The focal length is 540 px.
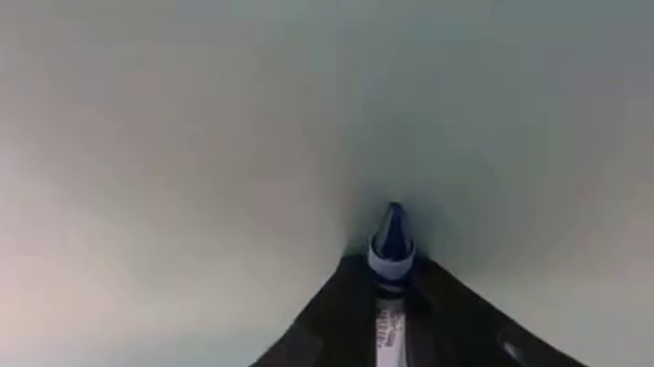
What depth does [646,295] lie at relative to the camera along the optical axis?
0.10 meters

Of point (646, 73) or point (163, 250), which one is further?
point (163, 250)

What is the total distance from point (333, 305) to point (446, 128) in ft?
0.10

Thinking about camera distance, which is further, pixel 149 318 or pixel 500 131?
pixel 149 318

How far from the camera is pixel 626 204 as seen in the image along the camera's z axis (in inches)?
3.20

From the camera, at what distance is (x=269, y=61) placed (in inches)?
2.68

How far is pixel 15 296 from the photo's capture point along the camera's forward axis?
121mm

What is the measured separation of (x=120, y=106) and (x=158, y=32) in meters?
0.01

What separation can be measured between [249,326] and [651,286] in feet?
0.27

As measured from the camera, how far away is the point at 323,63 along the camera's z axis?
68 mm

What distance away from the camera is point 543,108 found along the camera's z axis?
0.228 ft

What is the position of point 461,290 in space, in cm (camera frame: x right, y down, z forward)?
(2.2, 1.7, 8.5)

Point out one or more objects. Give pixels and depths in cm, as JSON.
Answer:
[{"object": "blue crayon", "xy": [388, 243], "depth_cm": 9.0}]

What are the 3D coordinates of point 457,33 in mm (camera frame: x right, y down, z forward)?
(15, -18, 63)

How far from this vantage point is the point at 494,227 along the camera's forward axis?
88 mm

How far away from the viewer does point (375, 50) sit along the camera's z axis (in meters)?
0.07

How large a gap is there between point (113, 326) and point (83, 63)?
79 mm

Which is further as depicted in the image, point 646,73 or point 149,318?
point 149,318
